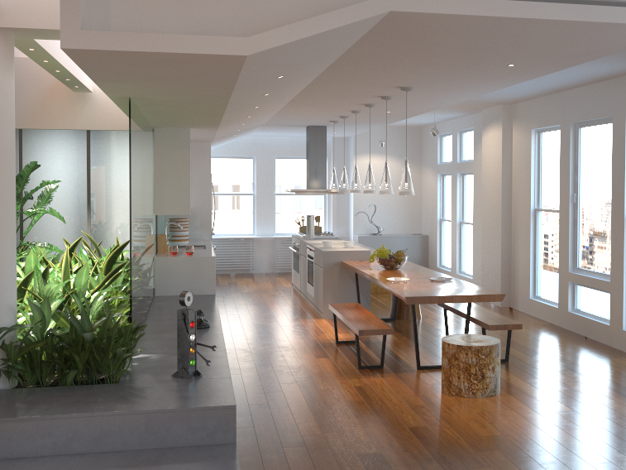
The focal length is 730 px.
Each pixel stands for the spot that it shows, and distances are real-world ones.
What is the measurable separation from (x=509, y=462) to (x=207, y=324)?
3.10m

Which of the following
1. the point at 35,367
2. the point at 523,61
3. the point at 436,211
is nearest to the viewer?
the point at 35,367

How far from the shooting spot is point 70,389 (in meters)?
4.62

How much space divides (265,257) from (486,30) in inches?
388

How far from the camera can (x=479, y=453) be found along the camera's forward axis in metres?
4.47

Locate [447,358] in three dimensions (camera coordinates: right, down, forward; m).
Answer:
(1.05, 0.96, 5.72)

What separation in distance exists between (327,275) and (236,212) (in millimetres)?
5077

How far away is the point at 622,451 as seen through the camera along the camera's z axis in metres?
4.46

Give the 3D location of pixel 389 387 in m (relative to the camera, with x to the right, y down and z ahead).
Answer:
(0.62, 1.23, 5.92)

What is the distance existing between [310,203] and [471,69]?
840 centimetres

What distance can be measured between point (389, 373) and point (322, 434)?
64.8 inches

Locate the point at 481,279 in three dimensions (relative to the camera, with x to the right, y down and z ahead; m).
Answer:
(2.41, 0.63, 10.41)

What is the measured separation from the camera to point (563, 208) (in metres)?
8.26

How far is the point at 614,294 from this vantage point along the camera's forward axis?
726cm

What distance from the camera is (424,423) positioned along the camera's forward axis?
504cm

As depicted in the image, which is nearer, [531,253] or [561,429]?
[561,429]

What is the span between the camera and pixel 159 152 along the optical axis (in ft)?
27.3

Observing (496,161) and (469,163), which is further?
(469,163)

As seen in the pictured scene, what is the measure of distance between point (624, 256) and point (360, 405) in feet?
10.9

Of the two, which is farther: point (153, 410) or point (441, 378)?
point (441, 378)

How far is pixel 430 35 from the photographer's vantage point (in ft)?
14.3

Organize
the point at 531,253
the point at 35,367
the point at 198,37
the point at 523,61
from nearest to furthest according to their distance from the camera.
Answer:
the point at 198,37, the point at 35,367, the point at 523,61, the point at 531,253

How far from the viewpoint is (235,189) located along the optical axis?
44.9 ft
